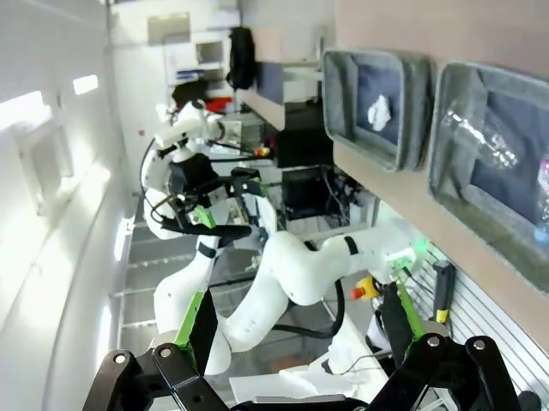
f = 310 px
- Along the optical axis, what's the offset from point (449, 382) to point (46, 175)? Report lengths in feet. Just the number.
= 7.1
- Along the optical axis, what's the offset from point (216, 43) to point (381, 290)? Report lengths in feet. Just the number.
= -13.9
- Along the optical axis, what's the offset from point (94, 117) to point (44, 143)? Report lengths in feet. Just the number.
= -5.0
